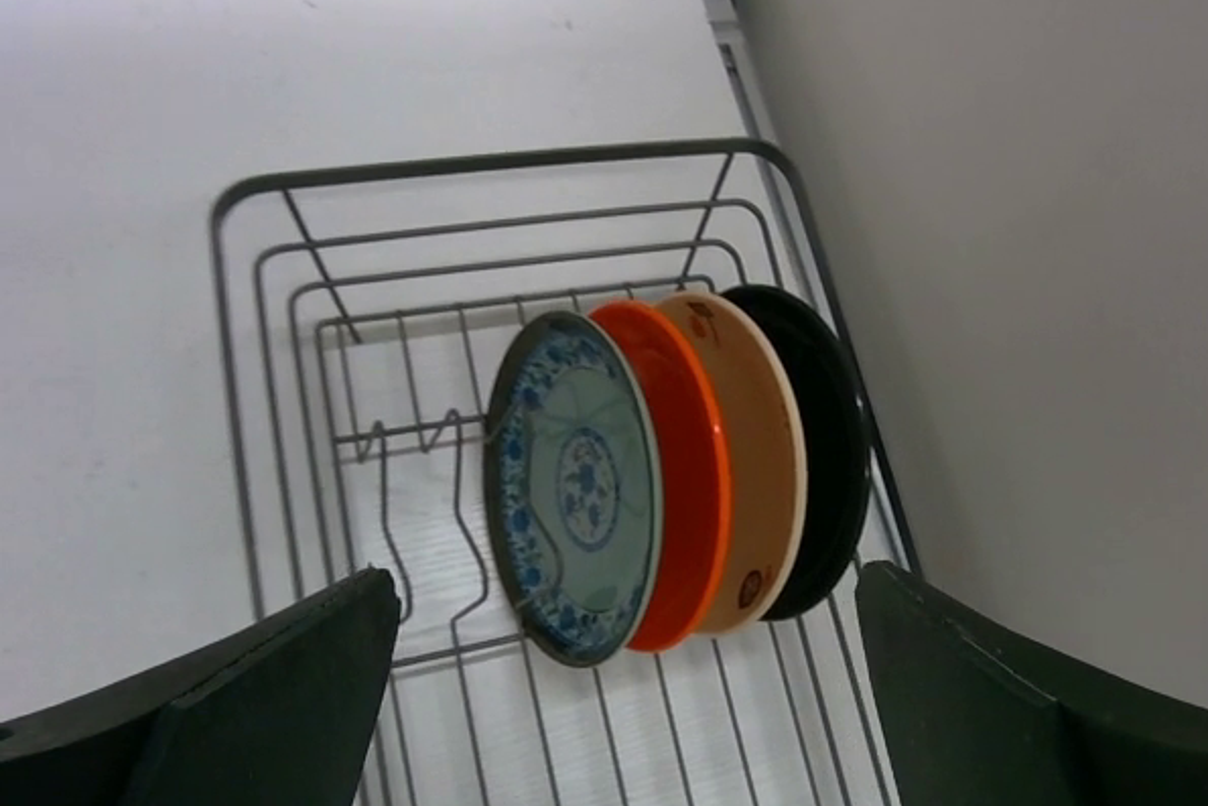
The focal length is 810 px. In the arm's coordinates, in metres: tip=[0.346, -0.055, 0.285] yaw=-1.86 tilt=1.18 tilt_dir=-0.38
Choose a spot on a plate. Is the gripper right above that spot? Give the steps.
Plate: pixel (571, 455)
Spot straight below the gripper: (537, 671)
Gap right in the picture ≈ 0.007 m
Gap up in the picture ≈ 0.088 m
Picture right, in the arm's axes = (cos(yaw), sin(yaw)) = (cos(-1.86), sin(-1.86)) = (-0.285, -0.958)
Picture up, in the arm's axes = (-sin(yaw), cos(yaw)) = (0.958, -0.285)
Move = gap right × picture right + gap up × picture up = 0.007 × (-0.285, -0.958) + 0.088 × (0.958, -0.285) = (0.082, -0.032) m
New position = tip + move = (0.346, -0.055) + (0.082, -0.032) = (0.428, -0.087) m
Distance to move = √(0.082² + (-0.032)²) = 0.088 m
Lined up (within 0.02 m)? 0.088 ≥ 0.02, so no
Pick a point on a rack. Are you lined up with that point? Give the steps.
Rack: pixel (693, 800)
Spot straight below the gripper: (537, 671)
Gap right in the picture ≈ 0.078 m
Gap up in the picture ≈ -0.061 m
Picture right, in the arm's axes = (cos(yaw), sin(yaw)) = (cos(-1.86), sin(-1.86)) = (-0.285, -0.958)
Picture up, in the arm's axes = (-sin(yaw), cos(yaw)) = (0.958, -0.285)
Move = gap right × picture right + gap up × picture up = 0.078 × (-0.285, -0.958) + (-0.061) × (0.958, -0.285) = (-0.081, -0.057) m
New position = tip + move = (0.346, -0.055) + (-0.081, -0.057) = (0.265, -0.112) m
Distance to move = √((-0.081)² + (-0.057)²) = 0.099 m
Lined up (within 0.02 m)? 0.099 ≥ 0.02, so no
